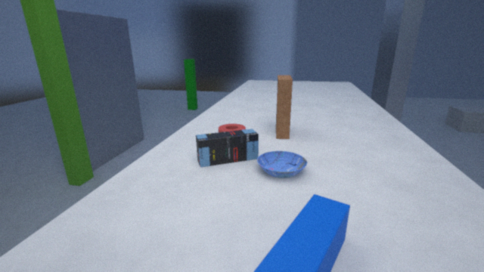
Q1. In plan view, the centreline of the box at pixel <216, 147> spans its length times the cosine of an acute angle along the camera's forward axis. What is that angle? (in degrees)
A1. 72

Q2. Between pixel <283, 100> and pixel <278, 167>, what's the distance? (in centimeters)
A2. 18.6

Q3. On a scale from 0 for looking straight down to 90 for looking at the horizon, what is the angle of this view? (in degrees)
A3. 70

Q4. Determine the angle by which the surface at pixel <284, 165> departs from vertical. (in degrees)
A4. 88

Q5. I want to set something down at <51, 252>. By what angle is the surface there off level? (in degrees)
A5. 0

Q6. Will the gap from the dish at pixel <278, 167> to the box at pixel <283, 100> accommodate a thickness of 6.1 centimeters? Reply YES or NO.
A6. YES.

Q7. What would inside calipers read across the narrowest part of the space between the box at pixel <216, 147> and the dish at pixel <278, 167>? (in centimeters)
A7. 1.9

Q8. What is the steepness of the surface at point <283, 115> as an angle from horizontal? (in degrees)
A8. 90

